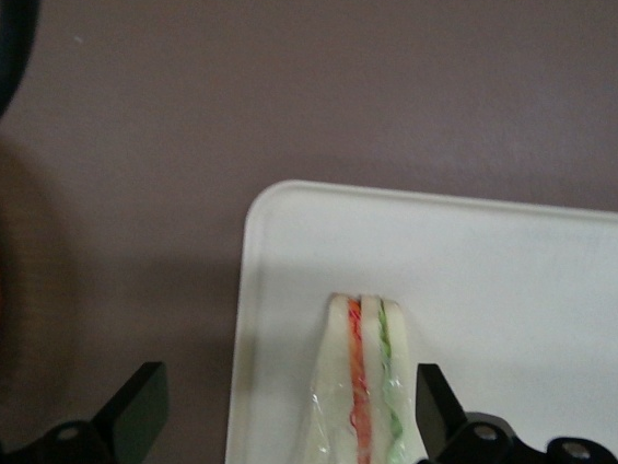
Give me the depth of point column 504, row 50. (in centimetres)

27.0 centimeters

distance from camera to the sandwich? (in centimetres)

26.9 centimeters

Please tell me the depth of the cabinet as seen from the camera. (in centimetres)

not visible

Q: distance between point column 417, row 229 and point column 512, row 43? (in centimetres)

13.5 centimeters

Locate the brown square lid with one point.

can't see any brown square lid

